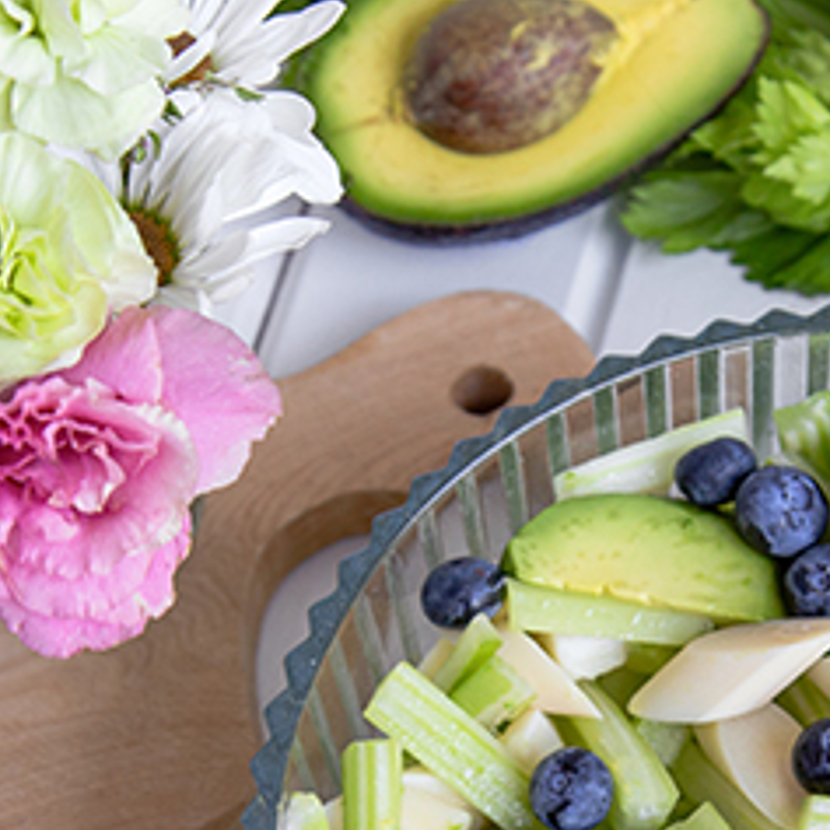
How far do you reckon the white daisy at [225, 190] is from the pink carnation at [75, 481] in m?
0.059m
please estimate depth for the pink carnation at [75, 481]
(in m)
0.472m
Assess if the white daisy at [225, 190] is at a larger distance from the camera than the spot at pixel [541, 152]. Answer yes or no.
no
Can you tell how far the spot at pixel [611, 313] is from the camera in m?
0.644m
Has the spot at pixel [471, 488] got more than 0.28m of space between it and the camera? Answer yes or no.
yes
How far is the spot at pixel [611, 313] from the spot at pixel [211, 660] in m?
0.124m
Estimate the camera's range to the spot at pixel [211, 660]. (in m)
0.592m
Judging from the image, how far is the spot at pixel [541, 152] from the spot at pixel [471, 488] in m?
0.116m
